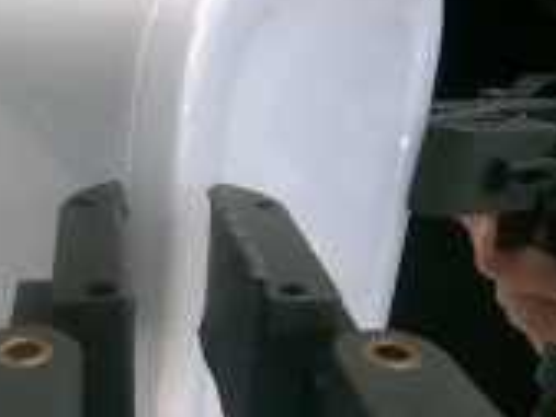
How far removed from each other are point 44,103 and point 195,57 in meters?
0.03

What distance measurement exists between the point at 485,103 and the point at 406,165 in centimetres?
5.2

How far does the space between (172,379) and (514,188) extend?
0.390ft

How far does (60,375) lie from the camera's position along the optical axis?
0.211 ft

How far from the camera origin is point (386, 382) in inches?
2.73

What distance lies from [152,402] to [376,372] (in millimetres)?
52

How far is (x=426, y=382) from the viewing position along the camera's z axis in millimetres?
70

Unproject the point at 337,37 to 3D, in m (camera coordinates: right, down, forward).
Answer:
(0.012, -0.038, 0.168)

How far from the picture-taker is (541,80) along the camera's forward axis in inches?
10.47

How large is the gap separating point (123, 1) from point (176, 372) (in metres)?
0.06

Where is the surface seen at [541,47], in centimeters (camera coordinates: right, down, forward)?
(37.2, -23.3, 117.4)

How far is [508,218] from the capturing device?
9.80 inches

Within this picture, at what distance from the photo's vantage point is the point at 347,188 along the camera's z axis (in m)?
0.19

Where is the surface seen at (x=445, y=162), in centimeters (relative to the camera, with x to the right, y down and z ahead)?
(4.0, -1.1, 19.2)

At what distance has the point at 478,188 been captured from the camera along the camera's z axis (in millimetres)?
196

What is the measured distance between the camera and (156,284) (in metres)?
0.11

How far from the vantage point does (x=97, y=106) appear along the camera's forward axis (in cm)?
11.5

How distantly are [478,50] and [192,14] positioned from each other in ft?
3.79
